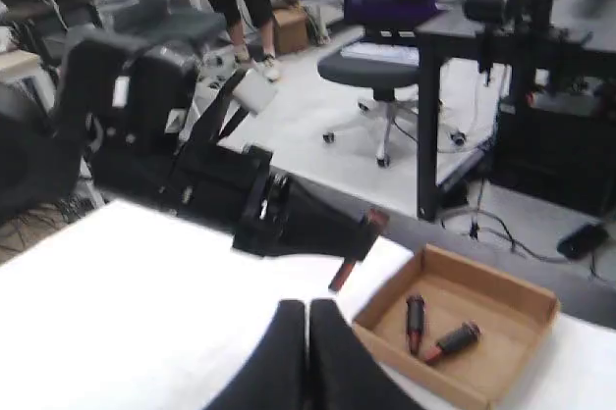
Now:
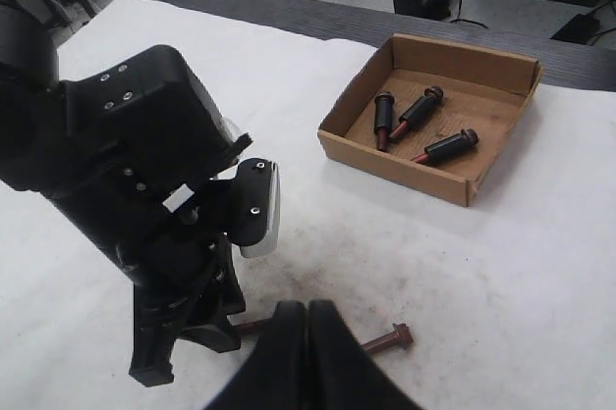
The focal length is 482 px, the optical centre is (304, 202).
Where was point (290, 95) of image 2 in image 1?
[328, 279]
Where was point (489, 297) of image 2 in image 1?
out of view
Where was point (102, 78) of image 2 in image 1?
moved
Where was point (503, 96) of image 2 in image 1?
[522, 318]
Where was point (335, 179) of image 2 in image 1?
hidden
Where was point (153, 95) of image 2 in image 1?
moved
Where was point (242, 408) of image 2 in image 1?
on the gripper
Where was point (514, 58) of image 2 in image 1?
[533, 288]
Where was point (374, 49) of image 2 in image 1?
[405, 251]
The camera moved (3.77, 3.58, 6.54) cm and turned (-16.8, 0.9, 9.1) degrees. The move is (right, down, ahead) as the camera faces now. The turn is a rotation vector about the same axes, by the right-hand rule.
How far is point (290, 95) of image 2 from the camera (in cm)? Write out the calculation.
In image 1: (328, 279)
Lens distortion: small
Without the rotation = (328, 279) rotated by (16.8, -0.9, -9.1) degrees = (321, 133)
Shift in y = 133 − 95 = 38 px
Pixels from centre = 133 − 202 = -69 px
Depth = (focal length × move down − pixels from centre × move ahead) / shift = (482 × 3.58 − (-69) × 6.54) / 38 = (1725.56 − (-451.26)) / 38 = 2176.82 / 38 = 57.3 cm
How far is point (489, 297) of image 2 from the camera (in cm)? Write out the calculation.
In image 1: out of view, so can't triangulate
Depth ≈ 37.6 cm
